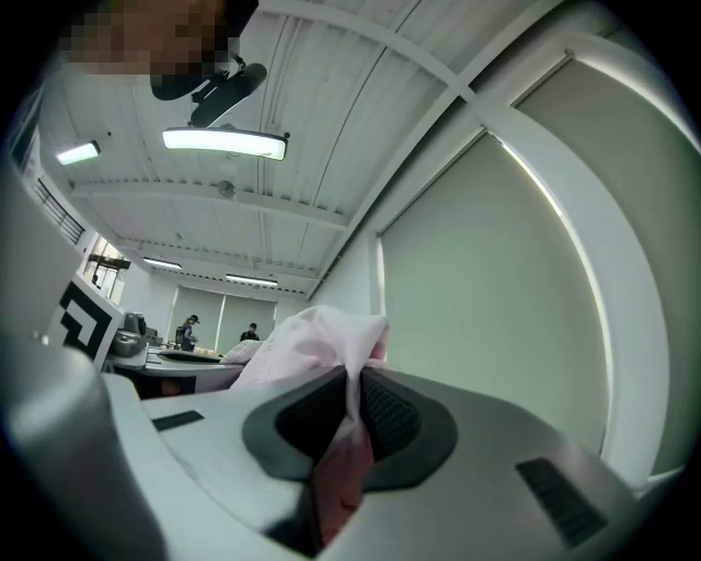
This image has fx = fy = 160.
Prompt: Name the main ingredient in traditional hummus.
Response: Chickpeas

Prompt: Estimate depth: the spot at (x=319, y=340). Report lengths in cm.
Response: Its depth is about 12.5 centimeters.

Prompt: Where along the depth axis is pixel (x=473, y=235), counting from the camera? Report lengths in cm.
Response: About 89.1 centimeters.

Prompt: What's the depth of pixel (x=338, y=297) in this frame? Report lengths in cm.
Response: 262.4 centimeters.

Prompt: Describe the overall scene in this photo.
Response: This is a wide fisheye view of a bright indoor room, with a gripper holding light pink fabric in the foreground. Large shades cover openings along the right wall, and long lights hang from a ceiling with exposed beams. Two people in dark caps are visible in the background beyond a table.

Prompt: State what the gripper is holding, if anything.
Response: The gripper is pinching a piece of pale pink fabric between its jaws.

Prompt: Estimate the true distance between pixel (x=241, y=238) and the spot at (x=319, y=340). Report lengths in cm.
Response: Somewhere around 324.7 centimeters.

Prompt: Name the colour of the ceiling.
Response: The ceiling is white.

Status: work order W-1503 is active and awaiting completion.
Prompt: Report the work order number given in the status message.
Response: The work order number is W-1503.

